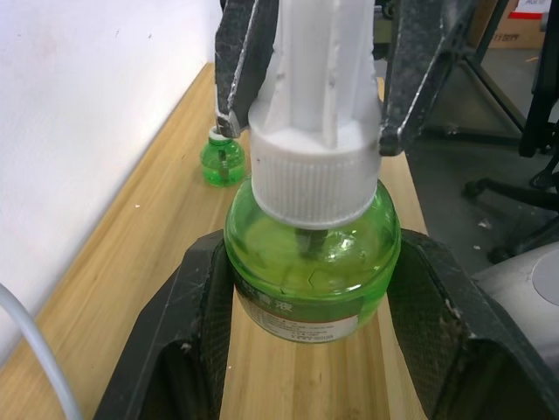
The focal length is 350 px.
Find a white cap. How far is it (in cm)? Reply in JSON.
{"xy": [315, 113], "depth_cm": 5.5}
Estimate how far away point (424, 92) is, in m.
0.061
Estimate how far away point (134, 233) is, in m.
0.303
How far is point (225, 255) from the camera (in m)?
0.080
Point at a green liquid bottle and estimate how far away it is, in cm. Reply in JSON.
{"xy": [311, 286], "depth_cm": 6.8}
